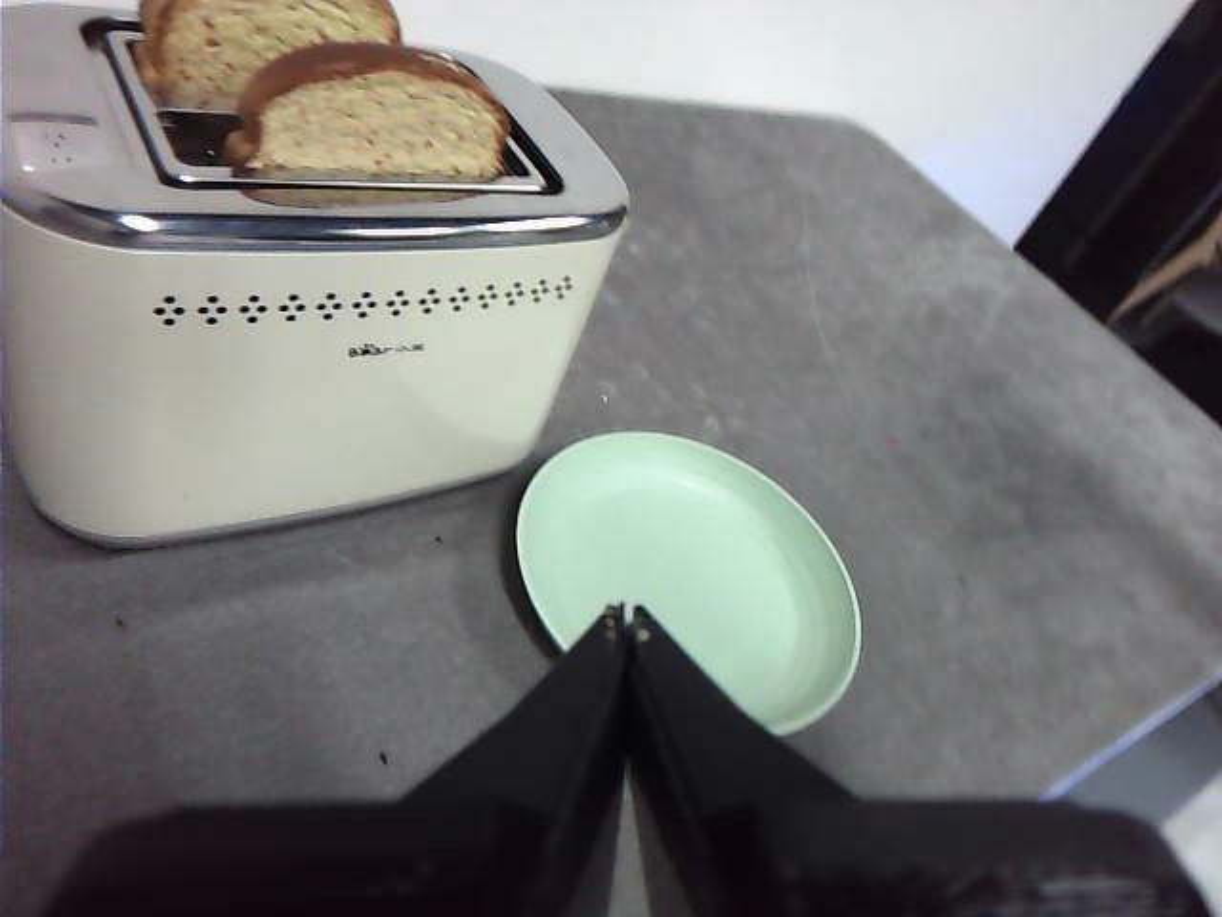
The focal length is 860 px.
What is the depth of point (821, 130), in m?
1.114
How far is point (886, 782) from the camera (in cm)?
44.4
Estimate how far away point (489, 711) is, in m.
0.396
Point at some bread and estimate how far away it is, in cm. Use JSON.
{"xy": [258, 37], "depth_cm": 33.9}
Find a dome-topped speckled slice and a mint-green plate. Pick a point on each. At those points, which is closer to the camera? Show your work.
Dome-topped speckled slice: at (373, 121), depth ≈ 31.8 cm
Mint-green plate: at (692, 574), depth ≈ 49.2 cm
Comparison: 31.8 < 49.2
Answer: dome-topped speckled slice
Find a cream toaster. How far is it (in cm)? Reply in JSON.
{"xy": [289, 362], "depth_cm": 34.3}
